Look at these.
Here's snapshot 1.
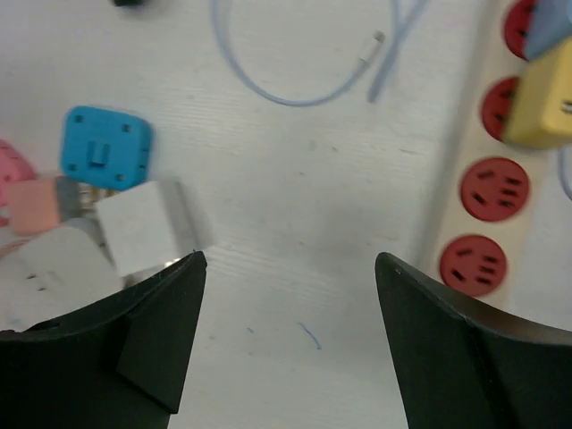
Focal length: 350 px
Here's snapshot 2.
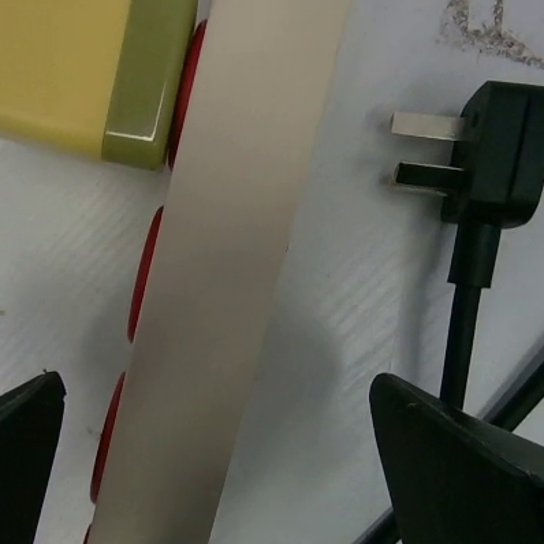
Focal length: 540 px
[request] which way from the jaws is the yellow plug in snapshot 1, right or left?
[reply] right
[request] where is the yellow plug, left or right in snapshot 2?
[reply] left
